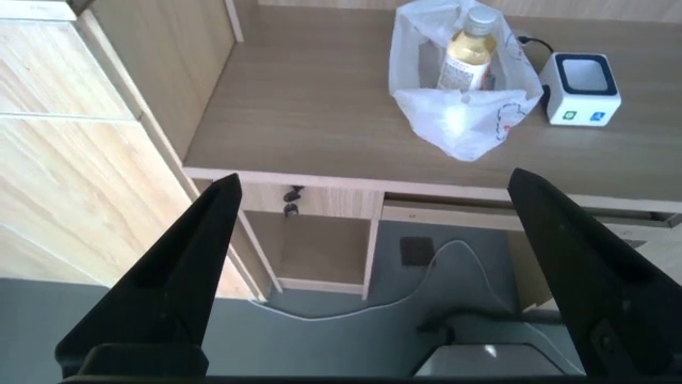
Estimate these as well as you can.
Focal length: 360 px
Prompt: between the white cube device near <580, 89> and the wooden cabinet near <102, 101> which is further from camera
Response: white cube device

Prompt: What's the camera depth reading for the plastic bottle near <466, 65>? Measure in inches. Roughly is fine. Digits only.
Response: 20

